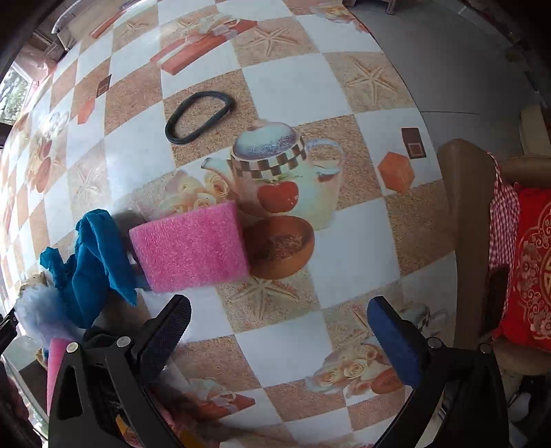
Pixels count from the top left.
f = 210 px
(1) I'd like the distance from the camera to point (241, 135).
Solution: 5.1 in
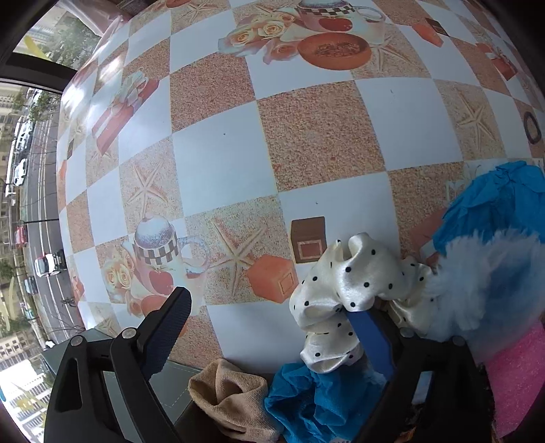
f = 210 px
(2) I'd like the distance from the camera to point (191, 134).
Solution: 5.3 in
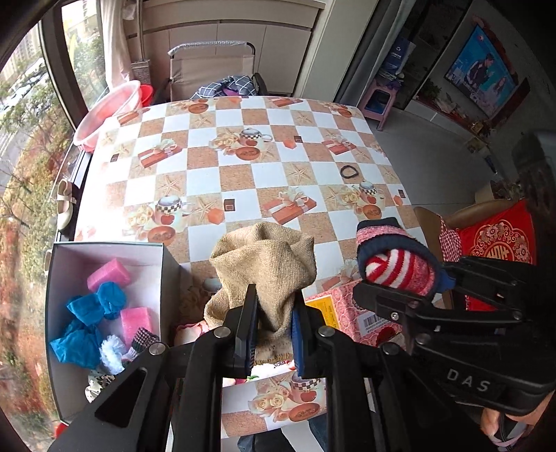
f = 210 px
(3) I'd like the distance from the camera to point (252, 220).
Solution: 14.6 in
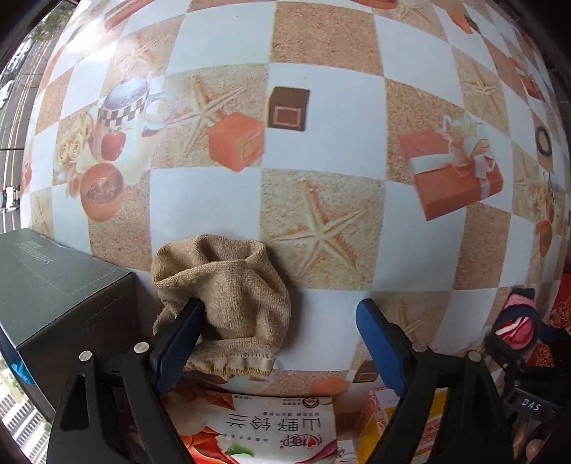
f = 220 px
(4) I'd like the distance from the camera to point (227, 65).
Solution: 4.3 in
